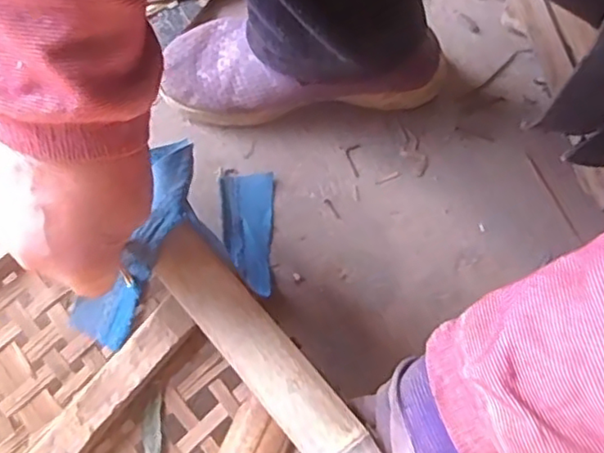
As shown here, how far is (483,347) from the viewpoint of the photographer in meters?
0.281

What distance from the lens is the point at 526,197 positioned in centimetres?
56.8

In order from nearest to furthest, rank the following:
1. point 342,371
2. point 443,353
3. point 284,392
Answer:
1. point 443,353
2. point 284,392
3. point 342,371

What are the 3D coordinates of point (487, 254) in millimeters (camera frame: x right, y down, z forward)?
(158, 24, 546)

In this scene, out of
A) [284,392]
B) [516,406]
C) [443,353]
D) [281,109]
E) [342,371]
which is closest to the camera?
[516,406]

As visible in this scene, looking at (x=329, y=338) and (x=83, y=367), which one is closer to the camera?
(x=83, y=367)

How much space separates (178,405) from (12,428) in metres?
0.099

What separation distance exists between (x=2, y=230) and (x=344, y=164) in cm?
33.2

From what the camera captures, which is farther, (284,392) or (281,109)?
(281,109)

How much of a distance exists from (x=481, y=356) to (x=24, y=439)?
10.50 inches

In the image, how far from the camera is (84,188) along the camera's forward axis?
0.905 feet

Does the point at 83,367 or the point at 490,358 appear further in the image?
the point at 83,367

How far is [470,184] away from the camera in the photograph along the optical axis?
56.8cm

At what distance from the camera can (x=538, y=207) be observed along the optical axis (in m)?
0.564

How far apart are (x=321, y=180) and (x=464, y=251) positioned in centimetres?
13.7

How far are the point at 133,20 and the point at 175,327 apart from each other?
181mm

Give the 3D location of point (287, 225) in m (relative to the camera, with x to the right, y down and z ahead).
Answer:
(-0.012, -0.001, 0.546)

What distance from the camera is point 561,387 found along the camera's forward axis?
0.254 meters

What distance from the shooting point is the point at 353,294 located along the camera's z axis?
20.82 inches

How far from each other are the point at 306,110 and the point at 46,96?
35.3cm

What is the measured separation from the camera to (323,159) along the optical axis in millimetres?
567

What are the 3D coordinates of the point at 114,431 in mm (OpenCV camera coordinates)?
(-110, 120, 374)

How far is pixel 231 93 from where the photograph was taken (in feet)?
1.762
